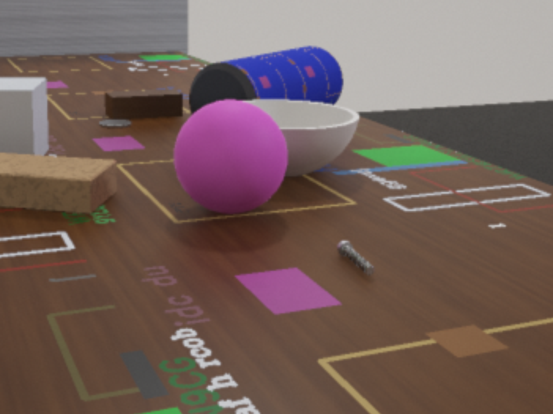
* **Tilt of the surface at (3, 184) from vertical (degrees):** 0
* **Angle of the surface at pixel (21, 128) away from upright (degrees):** 0
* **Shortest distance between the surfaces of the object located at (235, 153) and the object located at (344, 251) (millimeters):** 49
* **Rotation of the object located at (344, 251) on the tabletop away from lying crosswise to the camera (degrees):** 72
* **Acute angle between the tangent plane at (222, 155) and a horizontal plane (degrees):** 75
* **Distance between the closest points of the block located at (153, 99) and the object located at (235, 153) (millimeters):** 205
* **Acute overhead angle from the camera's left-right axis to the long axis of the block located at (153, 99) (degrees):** 25
